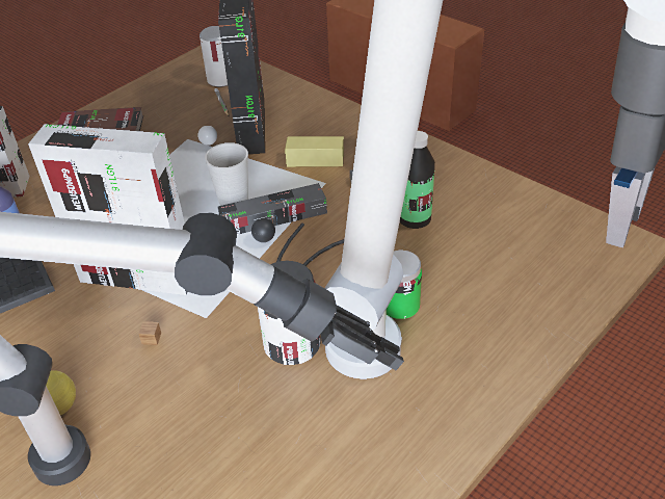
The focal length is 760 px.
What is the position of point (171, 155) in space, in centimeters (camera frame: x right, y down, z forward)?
(-32.9, -19.3, 154.9)

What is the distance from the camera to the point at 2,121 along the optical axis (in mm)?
1397

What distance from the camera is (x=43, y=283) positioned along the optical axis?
126.8cm

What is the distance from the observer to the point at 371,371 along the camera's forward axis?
1.109 meters

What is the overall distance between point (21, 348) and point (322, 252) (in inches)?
21.94

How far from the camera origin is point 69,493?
100.1 centimetres

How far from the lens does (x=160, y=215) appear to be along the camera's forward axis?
44.93 inches

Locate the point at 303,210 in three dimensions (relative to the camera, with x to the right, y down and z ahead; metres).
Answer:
(-0.052, -0.070, 1.374)

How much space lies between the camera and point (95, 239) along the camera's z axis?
753mm

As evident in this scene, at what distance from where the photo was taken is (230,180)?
1.349 m

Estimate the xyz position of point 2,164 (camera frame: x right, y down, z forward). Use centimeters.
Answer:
(-62.4, -16.0, 141.5)

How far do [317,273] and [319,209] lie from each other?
0.151 m

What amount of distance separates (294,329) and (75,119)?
101.9 centimetres

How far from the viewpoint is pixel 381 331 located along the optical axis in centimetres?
110.5

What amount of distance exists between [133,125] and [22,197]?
276 mm

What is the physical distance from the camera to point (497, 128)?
2886 millimetres

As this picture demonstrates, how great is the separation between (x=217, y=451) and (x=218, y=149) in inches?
22.62

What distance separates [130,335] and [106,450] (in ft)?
0.687
